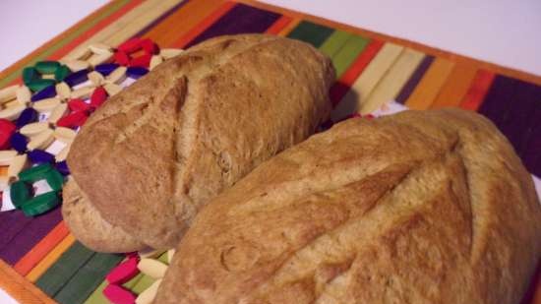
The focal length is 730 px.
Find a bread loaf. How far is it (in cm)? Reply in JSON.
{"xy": [190, 137], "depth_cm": 49.8}
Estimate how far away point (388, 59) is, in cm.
67.9
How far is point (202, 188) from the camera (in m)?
0.49
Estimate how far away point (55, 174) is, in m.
0.57
